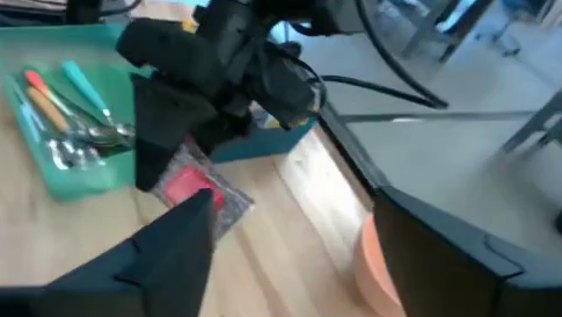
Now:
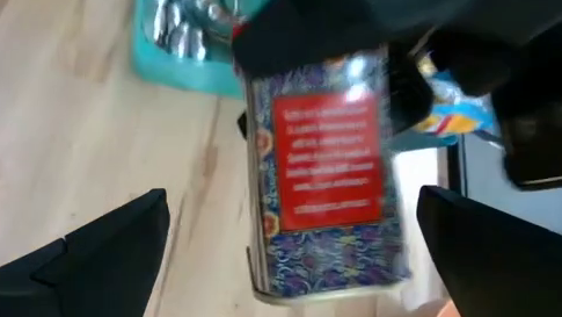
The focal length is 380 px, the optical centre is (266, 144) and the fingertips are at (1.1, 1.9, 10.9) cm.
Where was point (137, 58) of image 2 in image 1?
[53, 185]
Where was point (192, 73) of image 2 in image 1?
[99, 174]
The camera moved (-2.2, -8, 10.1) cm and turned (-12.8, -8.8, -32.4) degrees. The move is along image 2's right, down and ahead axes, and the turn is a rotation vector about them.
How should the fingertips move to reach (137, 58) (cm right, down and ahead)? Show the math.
In image 1: (53, 185)
Lens distortion: small
Corrected for the turn = (53, 185) rotated by (12.8, 8.8, 32.4) degrees = (150, 3)
Parallax in y = 3 - 58 = -55 px
Pixels from centre = 3 - 144 = -141 px
Depth = (focal length * move down - pixels from centre * move ahead) / parallax = (380 * (-8) - (-141) * 10.1) / (-55) = (-3040 - (-1424.1)) / (-55) = -1615.9 / (-55) = 29.4 cm
Right of the camera = (x - centre x) * depth / focal length = (137 - 266) * 29.4 / 380 = -10.0 cm
Down from the camera = (y - centre y) * depth / focal length = (58 - 144) * 29.4 / 380 = -6.7 cm
From the fingertips = (right, down, depth) - fingertips = (-10.0, -6.7, 29.4) - (1.1, 1.9, 10.9) = (-11.1, -8.6, 18.5) cm
Between the fingers? no
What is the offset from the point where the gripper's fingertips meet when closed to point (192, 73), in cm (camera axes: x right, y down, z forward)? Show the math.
In image 1: (99, 174)
Lens distortion: small
Corrected for the turn = (99, 174) rotated by (12.8, 8.8, 32.4) degrees = (191, 17)
Parallax in y = 17 - 73 = -56 px
Pixels from centre = 17 - 144 = -127 px
Depth = (focal length * move down - pixels from centre * move ahead) / parallax = (380 * (-8) - (-127) * 10.1) / (-56) = (-3040 - (-1282.7)) / (-56) = -1757.3 / (-56) = 31.4 cm
Right of the camera = (x - centre x) * depth / focal length = (192 - 266) * 31.4 / 380 = -6.1 cm
Down from the camera = (y - centre y) * depth / focal length = (73 - 144) * 31.4 / 380 = -5.9 cm
From the fingertips = (right, down, depth) - fingertips = (-6.1, -5.9, 31.4) - (1.1, 1.9, 10.9) = (-7.2, -7.8, 20.5) cm
Between the fingers? no
